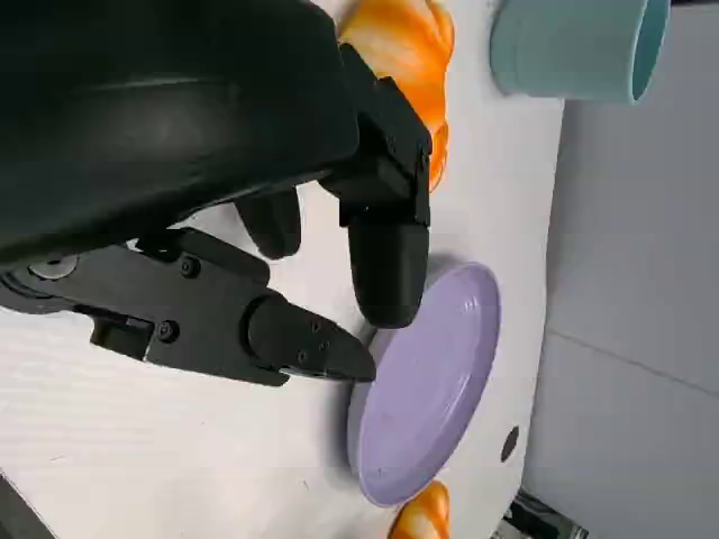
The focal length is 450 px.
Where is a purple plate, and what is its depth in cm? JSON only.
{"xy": [433, 394], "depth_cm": 38.5}
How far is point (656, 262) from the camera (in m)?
0.462
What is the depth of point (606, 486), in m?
0.642
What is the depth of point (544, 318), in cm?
59.1
